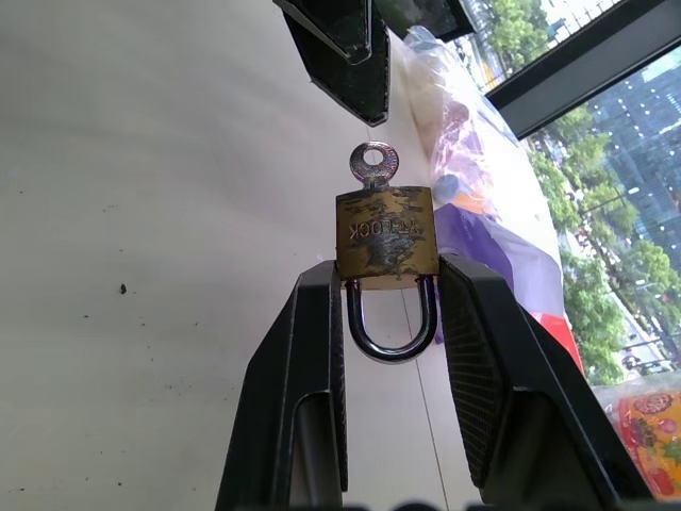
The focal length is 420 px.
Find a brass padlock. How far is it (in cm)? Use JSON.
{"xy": [386, 249], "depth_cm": 9.6}
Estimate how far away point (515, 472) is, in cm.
6.4
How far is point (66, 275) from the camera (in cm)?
17.5
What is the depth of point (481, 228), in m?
0.343
